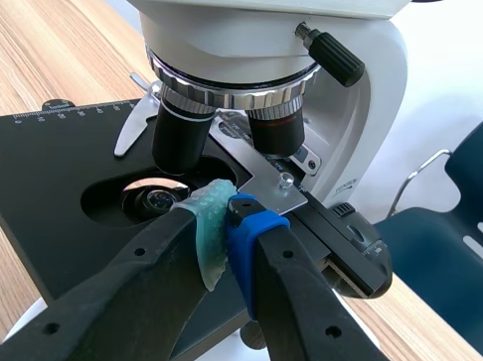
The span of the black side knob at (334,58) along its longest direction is three centimetres.
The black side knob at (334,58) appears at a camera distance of twelve centimetres.
